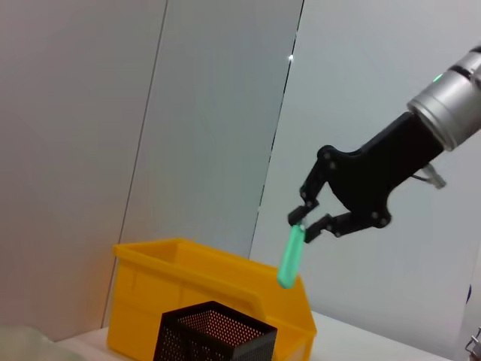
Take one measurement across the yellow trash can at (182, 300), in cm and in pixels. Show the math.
Real span ≈ 22.8 cm
Edges: (113, 300), (306, 300)
Apparent span = 306 − 113 = 193 px
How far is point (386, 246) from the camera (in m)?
0.841
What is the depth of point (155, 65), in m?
0.572
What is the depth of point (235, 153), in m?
0.804
